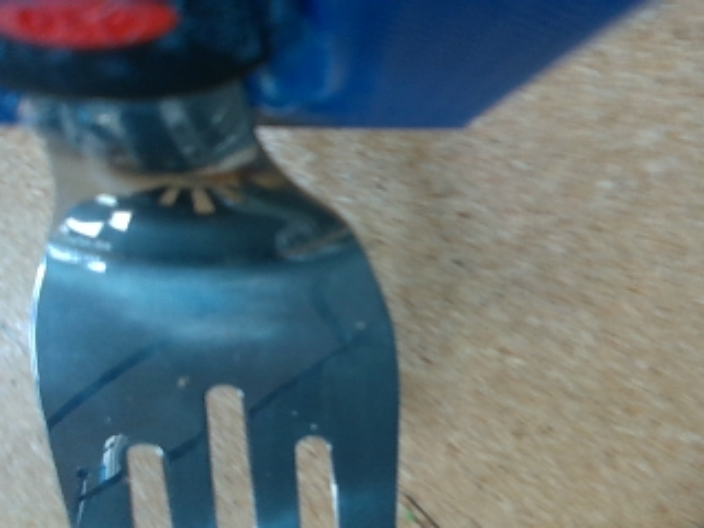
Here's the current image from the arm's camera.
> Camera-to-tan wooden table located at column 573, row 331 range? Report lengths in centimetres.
17.6cm
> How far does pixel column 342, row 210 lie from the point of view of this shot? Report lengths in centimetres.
16.7cm
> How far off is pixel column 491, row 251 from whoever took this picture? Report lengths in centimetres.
16.9cm
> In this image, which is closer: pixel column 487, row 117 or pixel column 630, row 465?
pixel column 487, row 117
